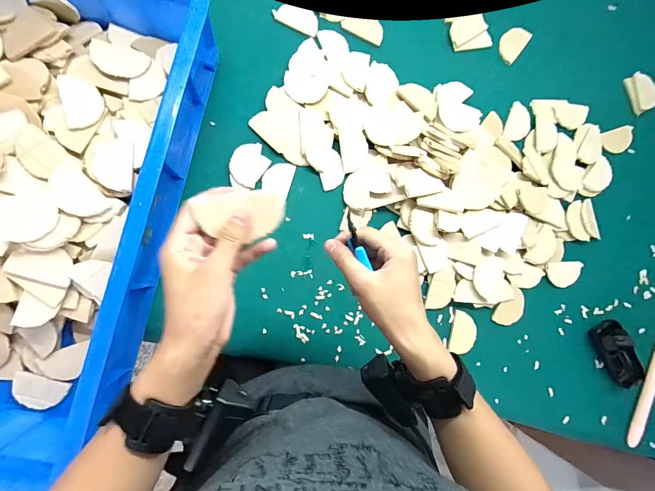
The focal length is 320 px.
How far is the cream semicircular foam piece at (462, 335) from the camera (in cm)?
52.4
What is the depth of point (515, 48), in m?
0.571
